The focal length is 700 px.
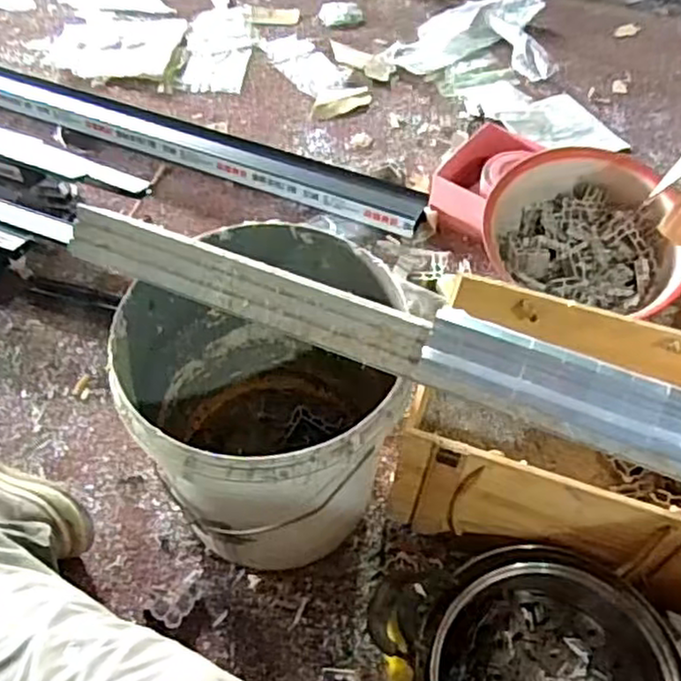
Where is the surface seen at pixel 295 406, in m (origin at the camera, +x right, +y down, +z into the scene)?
(-0.062, 0.090, 0.955)

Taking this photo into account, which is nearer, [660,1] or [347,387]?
[347,387]

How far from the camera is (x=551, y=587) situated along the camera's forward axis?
0.809m

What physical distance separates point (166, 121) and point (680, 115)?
1.095 m

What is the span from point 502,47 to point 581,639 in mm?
1351

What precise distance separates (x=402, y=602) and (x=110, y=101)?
120.5cm

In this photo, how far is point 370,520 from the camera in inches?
35.54

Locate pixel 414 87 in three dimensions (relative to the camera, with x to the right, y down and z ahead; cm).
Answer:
(16.4, -56.4, 156.3)

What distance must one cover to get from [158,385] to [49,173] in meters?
0.583

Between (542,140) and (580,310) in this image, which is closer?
(580,310)

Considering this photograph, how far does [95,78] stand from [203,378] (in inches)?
38.07

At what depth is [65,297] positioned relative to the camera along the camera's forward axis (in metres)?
1.119

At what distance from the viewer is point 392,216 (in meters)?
1.226

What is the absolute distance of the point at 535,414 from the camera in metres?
0.604

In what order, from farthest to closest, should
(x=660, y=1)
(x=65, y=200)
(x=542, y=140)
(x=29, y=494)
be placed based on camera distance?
(x=660, y=1), (x=542, y=140), (x=65, y=200), (x=29, y=494)

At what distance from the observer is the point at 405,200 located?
1.266 m

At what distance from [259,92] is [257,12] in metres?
0.353

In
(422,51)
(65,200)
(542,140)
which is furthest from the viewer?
(422,51)

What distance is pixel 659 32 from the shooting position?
5.720 ft

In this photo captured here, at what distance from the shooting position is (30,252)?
114.2 centimetres

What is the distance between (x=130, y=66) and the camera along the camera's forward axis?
5.127ft

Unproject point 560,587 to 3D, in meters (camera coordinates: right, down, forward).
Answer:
(0.254, 0.285, 0.808)

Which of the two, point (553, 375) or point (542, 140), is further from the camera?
point (542, 140)
